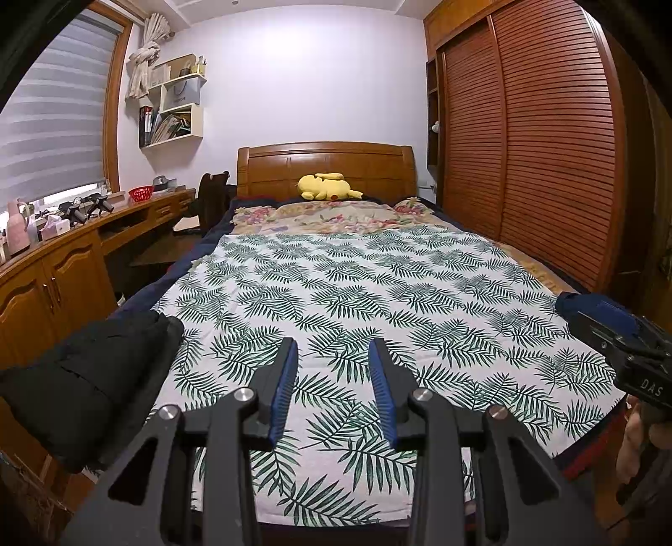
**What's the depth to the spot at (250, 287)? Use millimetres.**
About 717 millimetres.

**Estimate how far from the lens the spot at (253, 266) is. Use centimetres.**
About 85.4 centimetres from the camera.

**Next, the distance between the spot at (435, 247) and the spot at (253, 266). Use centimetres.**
They're about 70.1 centimetres apart.

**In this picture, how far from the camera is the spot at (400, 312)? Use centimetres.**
60.4 centimetres or so.

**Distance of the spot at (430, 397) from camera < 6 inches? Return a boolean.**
True

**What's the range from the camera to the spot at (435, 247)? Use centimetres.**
Roughly 97.6 centimetres from the viewpoint.

